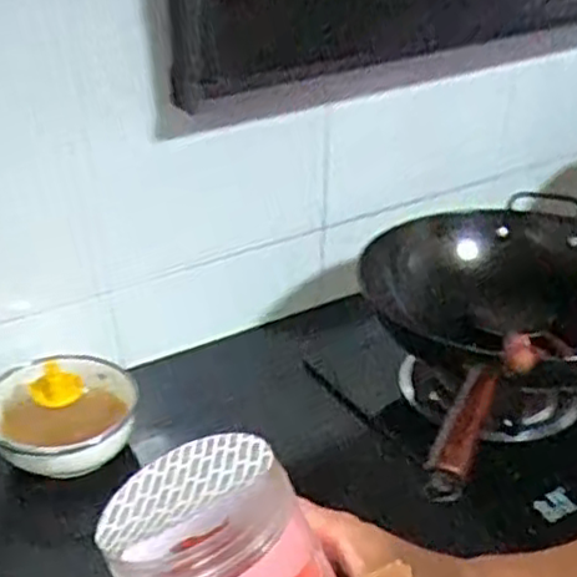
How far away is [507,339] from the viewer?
921mm

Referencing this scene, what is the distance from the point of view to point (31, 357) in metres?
0.907

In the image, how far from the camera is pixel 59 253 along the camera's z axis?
108.7cm

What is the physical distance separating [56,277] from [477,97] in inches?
24.89

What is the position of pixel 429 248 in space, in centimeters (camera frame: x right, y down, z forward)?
(16.4, -4.3, 98.5)

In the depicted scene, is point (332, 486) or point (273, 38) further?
point (332, 486)

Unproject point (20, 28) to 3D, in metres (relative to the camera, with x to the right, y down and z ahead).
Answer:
(-0.192, -0.181, 0.627)

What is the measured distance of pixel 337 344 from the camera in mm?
1118

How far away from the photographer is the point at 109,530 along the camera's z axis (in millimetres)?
324

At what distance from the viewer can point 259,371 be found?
3.595ft

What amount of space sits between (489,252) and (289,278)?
0.850 feet

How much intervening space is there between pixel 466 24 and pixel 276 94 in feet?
0.859

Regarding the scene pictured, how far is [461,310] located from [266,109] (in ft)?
0.998

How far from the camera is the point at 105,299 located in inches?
36.86

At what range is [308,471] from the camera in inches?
42.78

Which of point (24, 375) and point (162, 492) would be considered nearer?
point (162, 492)

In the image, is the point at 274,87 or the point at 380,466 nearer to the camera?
the point at 274,87

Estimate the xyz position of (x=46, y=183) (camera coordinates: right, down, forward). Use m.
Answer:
(-0.272, -0.114, 0.952)

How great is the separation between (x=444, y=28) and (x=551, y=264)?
29.2 centimetres

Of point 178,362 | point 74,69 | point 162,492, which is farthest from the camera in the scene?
point 178,362

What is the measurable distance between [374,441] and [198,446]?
2.522 ft

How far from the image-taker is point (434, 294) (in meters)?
0.949

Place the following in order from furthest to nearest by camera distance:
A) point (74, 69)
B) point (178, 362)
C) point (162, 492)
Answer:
point (178, 362) → point (74, 69) → point (162, 492)
